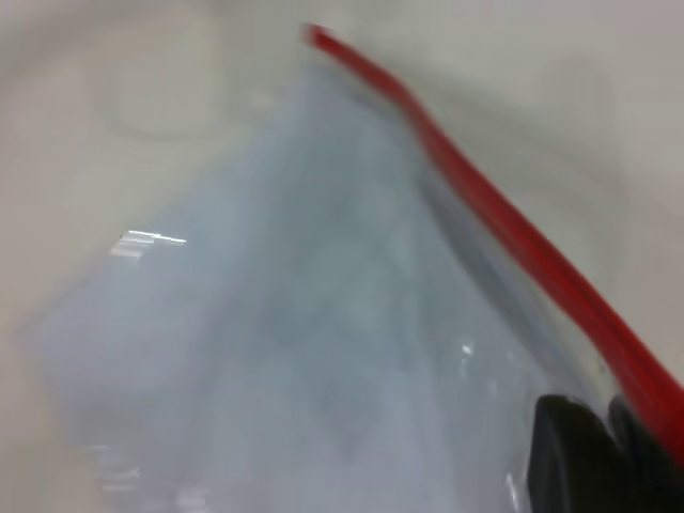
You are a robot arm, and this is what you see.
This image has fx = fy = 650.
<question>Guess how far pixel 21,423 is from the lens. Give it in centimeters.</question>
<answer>33.6 cm</answer>
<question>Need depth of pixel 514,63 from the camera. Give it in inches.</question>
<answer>13.9 in</answer>
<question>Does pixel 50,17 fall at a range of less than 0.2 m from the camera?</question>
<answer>no</answer>
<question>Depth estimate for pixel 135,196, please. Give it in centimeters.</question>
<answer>37.5 cm</answer>
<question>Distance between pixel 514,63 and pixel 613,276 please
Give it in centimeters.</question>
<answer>12.9 cm</answer>
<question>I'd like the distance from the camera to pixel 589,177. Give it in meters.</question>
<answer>0.322 m</answer>
